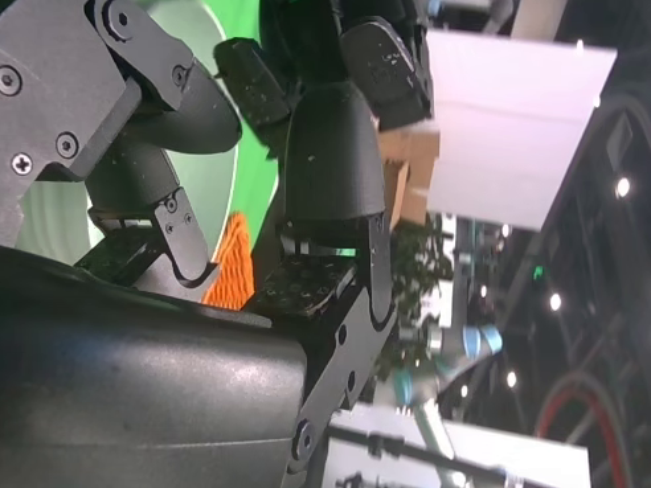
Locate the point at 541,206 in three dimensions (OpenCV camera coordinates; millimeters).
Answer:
(1199, -207, 2855)

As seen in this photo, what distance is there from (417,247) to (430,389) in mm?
3215

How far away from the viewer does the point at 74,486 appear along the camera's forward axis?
0.241ft

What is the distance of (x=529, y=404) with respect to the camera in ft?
17.195

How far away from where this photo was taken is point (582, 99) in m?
2.389

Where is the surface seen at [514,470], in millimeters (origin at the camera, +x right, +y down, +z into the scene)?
(675, 810, 1865)

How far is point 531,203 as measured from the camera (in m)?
2.854

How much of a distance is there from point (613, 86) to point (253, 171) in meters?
4.774

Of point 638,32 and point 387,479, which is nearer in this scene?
point 387,479

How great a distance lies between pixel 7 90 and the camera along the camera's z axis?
0.091 meters

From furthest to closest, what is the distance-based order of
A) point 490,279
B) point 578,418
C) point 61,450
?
point 490,279 > point 578,418 > point 61,450

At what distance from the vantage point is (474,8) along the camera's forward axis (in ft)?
9.092

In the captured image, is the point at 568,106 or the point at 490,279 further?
the point at 490,279

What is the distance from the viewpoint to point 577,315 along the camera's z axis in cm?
466.1

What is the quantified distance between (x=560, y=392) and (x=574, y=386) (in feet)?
0.763

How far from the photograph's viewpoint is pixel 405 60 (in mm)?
230

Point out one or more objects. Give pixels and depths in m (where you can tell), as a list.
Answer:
- basket (230, 262): 0.518 m
- bowl (168, 9)

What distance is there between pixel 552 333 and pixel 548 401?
25.16 inches
